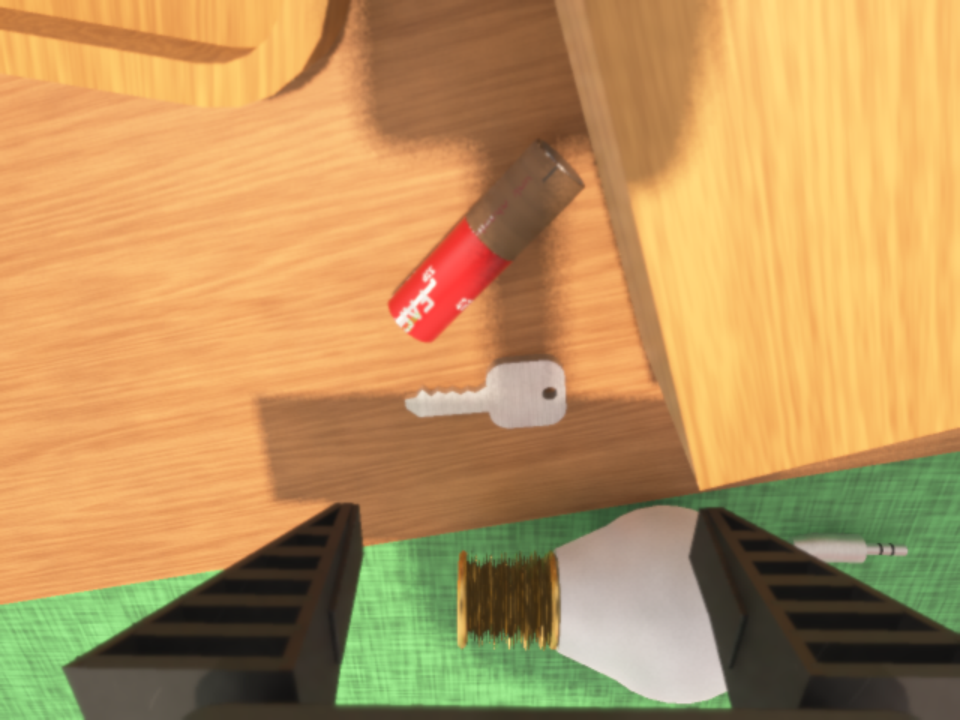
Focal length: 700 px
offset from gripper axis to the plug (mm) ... right: 97 and down: 53
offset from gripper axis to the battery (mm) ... left: 8 and up: 44
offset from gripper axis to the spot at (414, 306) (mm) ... left: 24 and up: 29
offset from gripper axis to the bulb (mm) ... right: 22 and down: 41
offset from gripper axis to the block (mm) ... right: 35 and up: 63
